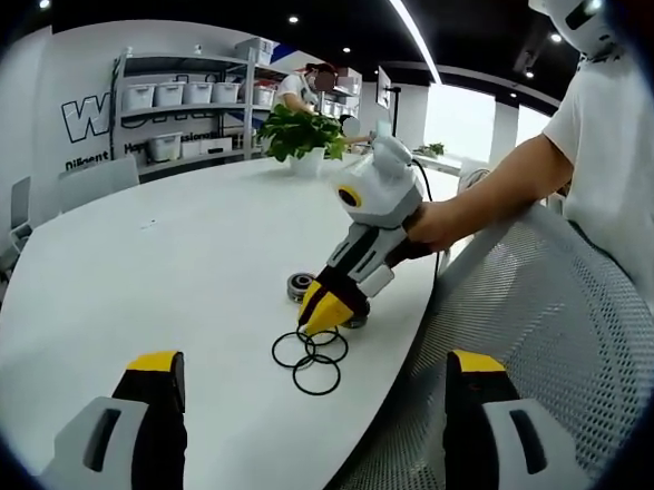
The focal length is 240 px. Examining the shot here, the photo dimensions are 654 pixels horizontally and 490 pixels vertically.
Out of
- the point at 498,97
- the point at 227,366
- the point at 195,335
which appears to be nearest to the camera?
the point at 227,366

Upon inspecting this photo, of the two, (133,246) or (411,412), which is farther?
(133,246)

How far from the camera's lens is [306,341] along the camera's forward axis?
0.230 metres

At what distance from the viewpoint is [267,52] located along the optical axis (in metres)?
2.152

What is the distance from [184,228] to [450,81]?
624.1 cm

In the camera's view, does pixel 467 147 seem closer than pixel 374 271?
No

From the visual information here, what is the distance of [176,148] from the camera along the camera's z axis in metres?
1.878

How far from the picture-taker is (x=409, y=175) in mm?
204

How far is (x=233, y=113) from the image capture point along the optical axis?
101.71 inches

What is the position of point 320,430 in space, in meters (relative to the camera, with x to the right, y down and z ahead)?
(-0.005, 0.148, 0.146)

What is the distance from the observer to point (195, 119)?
225.4 centimetres

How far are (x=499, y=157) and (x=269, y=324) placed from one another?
20.315 feet

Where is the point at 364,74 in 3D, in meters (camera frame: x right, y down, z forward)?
(0.965, -4.336, 4.766)

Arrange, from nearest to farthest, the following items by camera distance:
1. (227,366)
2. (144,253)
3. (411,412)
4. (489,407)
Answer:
(489,407) → (411,412) → (227,366) → (144,253)

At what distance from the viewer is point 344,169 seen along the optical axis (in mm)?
212

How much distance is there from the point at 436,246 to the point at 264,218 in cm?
38.0

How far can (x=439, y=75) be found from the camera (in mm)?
3836

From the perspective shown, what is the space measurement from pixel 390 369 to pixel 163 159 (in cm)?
253.7

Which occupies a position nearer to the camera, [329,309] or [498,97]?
[329,309]

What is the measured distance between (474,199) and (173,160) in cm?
241.6

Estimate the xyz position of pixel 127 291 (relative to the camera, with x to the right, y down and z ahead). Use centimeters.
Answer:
(-29.4, 6.7, 25.0)

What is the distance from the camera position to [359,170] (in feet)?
0.661

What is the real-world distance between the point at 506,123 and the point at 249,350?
642.6 centimetres
